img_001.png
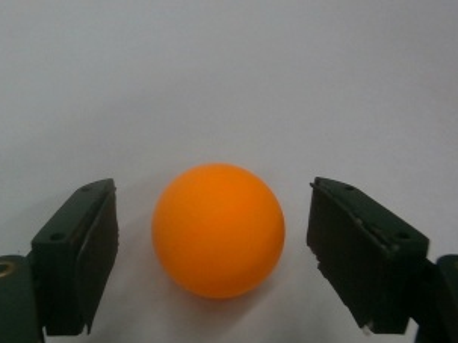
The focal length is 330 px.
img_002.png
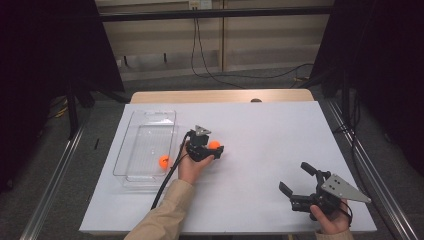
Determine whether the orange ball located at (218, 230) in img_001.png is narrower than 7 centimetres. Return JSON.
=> {"answer": true}
